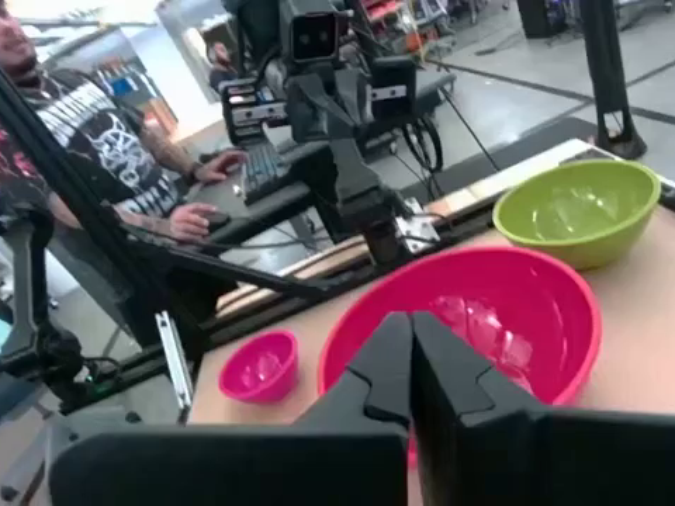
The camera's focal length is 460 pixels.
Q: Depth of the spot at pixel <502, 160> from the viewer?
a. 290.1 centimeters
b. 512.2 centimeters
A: a
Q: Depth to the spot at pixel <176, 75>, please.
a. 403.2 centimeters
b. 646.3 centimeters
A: a
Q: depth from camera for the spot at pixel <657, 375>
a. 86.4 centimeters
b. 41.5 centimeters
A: b
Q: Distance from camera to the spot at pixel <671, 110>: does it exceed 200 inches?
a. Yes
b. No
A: b
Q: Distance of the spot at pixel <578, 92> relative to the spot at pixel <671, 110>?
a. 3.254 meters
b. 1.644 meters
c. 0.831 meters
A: c
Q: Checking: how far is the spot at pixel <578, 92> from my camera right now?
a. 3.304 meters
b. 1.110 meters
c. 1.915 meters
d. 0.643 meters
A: a
